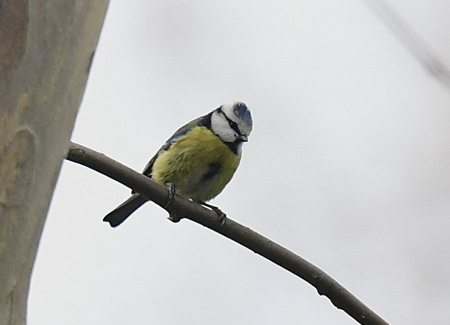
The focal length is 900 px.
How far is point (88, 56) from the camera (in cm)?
32.5
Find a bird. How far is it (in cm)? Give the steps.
Pixel: (196, 159)
Opposite edges: (111, 226), (250, 115)
Size in the image = √((250 - 111)² + (226 - 115)²) = 178 px
True size ≈ 10.3 cm
Depth = focal length × true size / size in the image = 900 × 10.3 / 178 = 52.1 cm
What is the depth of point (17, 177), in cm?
30.8
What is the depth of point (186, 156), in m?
0.516
